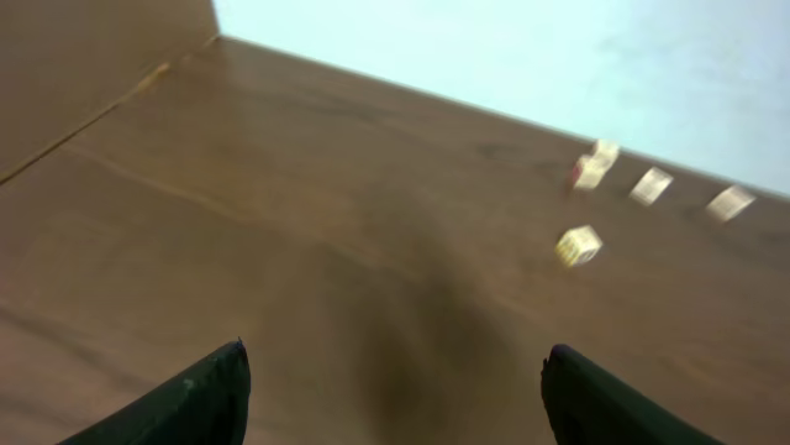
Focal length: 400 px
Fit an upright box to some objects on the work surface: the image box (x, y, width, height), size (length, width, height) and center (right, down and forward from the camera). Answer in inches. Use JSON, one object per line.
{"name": "small white cube", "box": [555, 225, 47, 42], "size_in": [1.4, 1.3, 1.3], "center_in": [8.6, 1.2, 18.6]}

